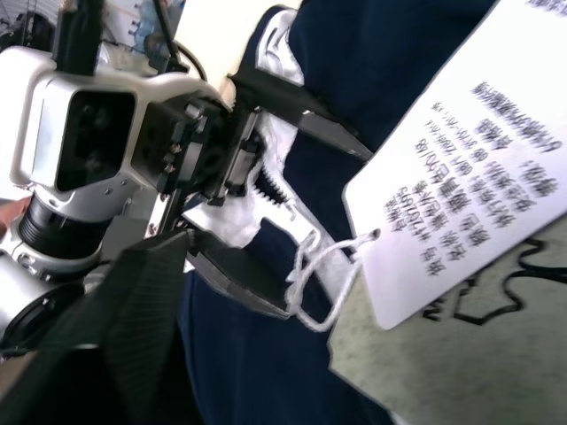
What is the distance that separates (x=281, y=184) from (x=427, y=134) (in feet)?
0.252

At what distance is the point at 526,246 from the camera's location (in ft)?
0.237

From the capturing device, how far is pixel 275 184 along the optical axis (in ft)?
0.543

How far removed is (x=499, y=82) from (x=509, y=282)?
4.7 centimetres

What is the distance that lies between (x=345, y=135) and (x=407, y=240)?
4.5cm

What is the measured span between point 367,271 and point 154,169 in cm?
9.8

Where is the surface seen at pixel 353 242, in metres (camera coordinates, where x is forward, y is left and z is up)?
(0.119, -0.025, -0.010)

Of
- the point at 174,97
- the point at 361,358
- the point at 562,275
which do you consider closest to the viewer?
the point at 562,275

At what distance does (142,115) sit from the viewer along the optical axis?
13.5 cm

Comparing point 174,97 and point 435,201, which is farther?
point 174,97

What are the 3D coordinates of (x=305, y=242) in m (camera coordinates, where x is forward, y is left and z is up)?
(0.142, -0.011, -0.012)

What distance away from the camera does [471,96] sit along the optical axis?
8.8 centimetres

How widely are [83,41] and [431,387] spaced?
14.8cm

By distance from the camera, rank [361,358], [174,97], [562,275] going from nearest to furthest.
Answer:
[562,275] < [361,358] < [174,97]

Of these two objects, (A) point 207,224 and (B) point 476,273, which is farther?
(A) point 207,224

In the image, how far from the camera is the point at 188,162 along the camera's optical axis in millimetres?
155

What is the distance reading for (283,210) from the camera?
159 mm

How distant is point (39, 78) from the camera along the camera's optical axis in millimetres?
109

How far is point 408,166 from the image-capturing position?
0.100 metres

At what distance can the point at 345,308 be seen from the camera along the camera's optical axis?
111 mm

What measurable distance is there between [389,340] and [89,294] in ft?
0.243

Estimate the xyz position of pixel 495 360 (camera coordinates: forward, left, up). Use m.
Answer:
(0.074, -0.046, -0.032)

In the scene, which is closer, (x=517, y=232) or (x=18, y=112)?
(x=517, y=232)
